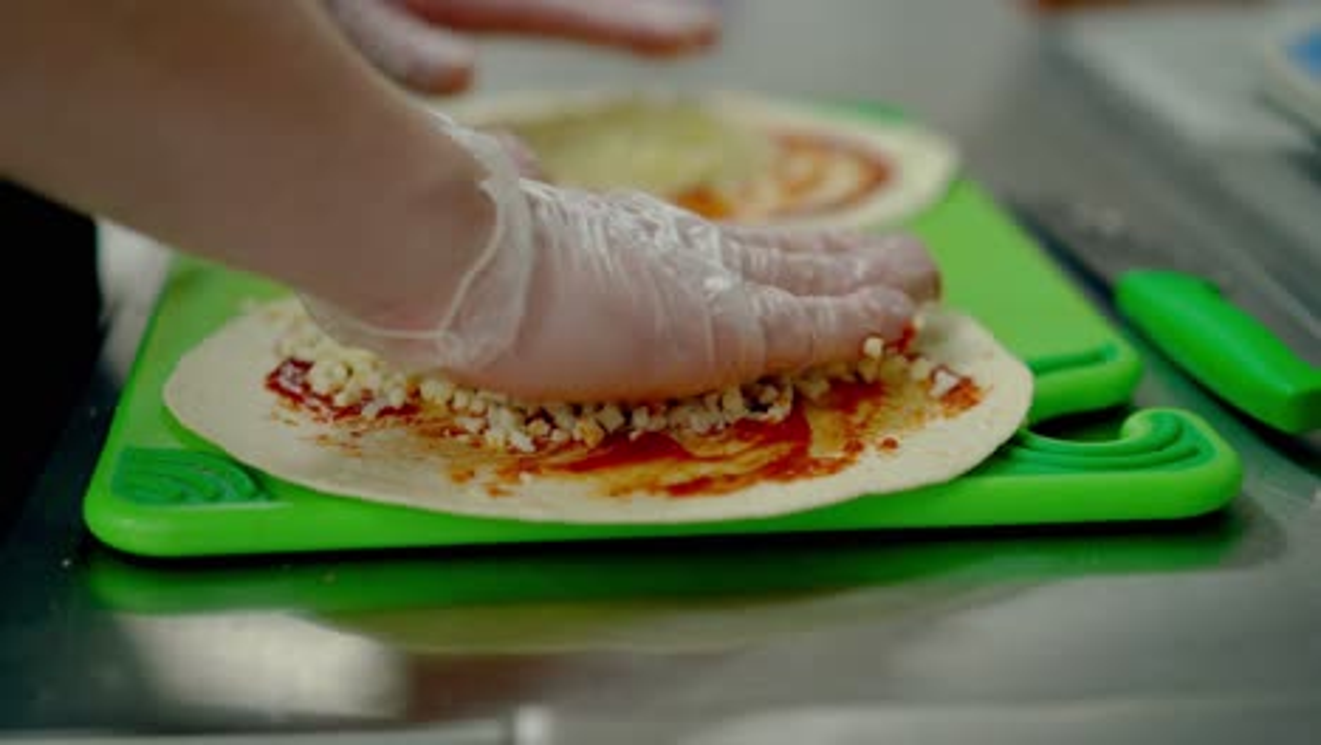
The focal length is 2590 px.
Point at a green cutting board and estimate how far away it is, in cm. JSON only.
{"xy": [1009, 489], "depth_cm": 74.0}
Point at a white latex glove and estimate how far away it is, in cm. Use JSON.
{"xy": [639, 294], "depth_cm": 73.5}
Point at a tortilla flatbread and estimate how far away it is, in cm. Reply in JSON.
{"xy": [613, 469], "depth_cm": 74.6}
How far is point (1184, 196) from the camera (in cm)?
102.5
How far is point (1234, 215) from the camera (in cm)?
98.7
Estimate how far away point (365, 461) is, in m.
0.751
